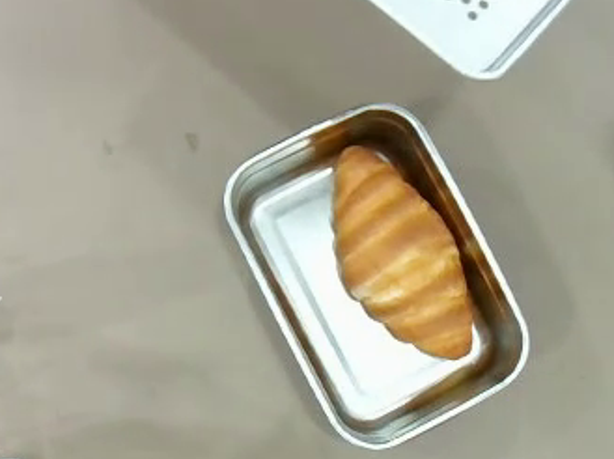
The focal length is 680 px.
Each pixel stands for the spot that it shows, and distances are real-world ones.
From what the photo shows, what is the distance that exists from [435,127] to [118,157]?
8.48 inches

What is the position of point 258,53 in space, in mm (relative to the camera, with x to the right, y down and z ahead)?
(-33, -123, 460)

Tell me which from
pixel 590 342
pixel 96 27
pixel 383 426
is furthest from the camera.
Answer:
pixel 96 27

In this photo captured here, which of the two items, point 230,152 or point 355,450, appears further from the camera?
point 230,152

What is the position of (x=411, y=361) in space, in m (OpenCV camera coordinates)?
(0.067, 0.084, 0.425)

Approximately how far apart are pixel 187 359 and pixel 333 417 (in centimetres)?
10.5

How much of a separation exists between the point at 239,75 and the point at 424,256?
179 mm

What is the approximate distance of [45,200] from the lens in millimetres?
439

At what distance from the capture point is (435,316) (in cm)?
39.6

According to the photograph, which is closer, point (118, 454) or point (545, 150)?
point (118, 454)

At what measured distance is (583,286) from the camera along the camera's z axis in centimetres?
43.8

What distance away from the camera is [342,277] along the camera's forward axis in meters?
0.413

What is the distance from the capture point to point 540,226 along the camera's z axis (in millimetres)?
445

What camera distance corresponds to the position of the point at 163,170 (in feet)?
1.456

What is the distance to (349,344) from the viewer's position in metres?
0.426

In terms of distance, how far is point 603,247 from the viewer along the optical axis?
0.444 meters

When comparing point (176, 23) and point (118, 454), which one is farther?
point (176, 23)

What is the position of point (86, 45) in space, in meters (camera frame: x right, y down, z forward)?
(-0.156, -0.135, 0.459)

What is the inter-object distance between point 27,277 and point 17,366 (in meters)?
0.061

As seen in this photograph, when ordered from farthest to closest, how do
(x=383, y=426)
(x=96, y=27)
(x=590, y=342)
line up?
1. (x=96, y=27)
2. (x=590, y=342)
3. (x=383, y=426)

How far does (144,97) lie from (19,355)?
0.639 feet

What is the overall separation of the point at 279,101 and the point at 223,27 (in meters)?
0.070

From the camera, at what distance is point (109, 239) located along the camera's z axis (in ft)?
1.427
